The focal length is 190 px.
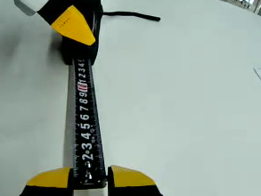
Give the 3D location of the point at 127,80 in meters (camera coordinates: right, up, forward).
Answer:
(-0.003, 0.021, 0.226)

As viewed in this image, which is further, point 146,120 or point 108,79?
point 108,79

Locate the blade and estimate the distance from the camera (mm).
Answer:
[84,121], 150 mm

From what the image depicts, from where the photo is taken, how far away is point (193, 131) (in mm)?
198

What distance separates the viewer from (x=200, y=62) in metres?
0.29

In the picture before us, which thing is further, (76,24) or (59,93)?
(59,93)

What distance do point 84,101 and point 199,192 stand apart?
138 mm

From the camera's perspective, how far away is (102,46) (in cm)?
26.0

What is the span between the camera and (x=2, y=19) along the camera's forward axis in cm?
26.2

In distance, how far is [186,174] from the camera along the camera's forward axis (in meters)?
0.16

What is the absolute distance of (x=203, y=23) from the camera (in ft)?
1.34

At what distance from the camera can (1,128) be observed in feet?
0.48

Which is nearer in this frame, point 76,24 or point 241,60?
point 76,24

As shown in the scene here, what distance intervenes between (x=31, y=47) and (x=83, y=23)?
108mm

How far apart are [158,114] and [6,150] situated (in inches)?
6.09

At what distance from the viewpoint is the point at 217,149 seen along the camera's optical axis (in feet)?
0.62

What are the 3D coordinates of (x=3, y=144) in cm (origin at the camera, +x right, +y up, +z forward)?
(-11.0, -4.6, 13.8)

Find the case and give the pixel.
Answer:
(83, 10)

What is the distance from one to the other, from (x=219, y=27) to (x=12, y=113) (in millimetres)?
473
